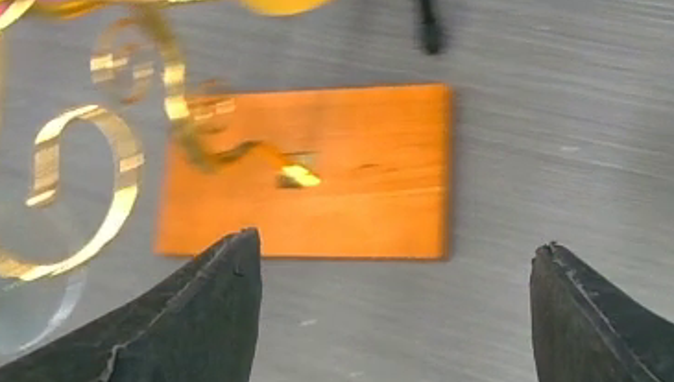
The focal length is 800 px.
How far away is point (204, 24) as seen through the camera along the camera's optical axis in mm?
646

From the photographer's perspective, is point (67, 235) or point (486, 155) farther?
point (67, 235)

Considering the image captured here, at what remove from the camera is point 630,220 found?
496mm

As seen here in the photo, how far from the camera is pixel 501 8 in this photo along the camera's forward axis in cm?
56.1

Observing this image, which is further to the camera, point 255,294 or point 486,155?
point 486,155

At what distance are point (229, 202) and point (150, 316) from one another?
475mm

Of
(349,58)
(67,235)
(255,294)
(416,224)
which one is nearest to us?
(255,294)

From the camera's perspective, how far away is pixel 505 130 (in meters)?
0.539

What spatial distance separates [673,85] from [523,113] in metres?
0.100

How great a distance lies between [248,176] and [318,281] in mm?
90

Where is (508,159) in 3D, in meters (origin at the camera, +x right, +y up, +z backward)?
(0.117, 0.021, -0.533)

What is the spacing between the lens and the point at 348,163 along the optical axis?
1.810ft

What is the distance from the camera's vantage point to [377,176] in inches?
21.33

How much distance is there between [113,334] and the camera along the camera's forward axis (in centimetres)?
9.8

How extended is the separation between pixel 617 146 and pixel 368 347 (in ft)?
0.695

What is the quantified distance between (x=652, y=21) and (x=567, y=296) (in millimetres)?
465

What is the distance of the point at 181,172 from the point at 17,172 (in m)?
0.166

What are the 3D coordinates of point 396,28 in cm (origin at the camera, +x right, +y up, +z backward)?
(4.5, 12.1, -58.6)

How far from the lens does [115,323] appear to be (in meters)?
0.103

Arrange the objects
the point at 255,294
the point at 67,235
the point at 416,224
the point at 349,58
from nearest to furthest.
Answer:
1. the point at 255,294
2. the point at 416,224
3. the point at 349,58
4. the point at 67,235

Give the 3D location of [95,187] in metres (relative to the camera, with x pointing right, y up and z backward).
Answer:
(-0.188, 0.004, -0.644)

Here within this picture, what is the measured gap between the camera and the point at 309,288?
561 millimetres

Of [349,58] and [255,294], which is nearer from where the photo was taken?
[255,294]
